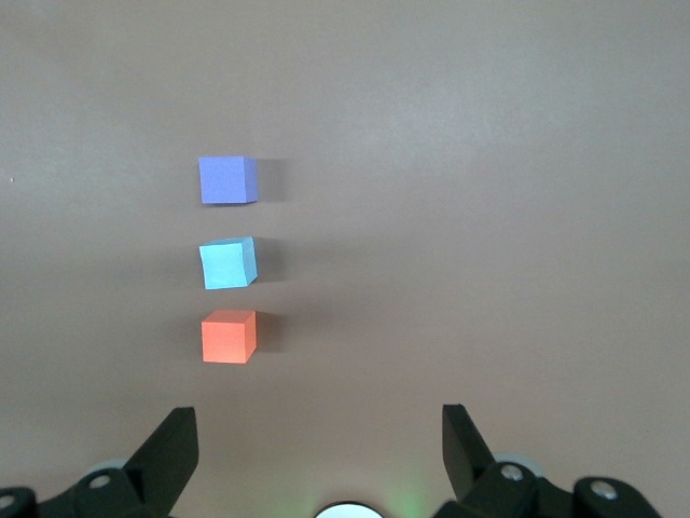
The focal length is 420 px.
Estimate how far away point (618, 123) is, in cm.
56.6
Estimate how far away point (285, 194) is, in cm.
60.8
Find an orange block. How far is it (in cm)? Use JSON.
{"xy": [229, 329], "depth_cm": 59.0}
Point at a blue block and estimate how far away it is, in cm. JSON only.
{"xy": [229, 259], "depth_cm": 55.3}
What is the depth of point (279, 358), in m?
0.66
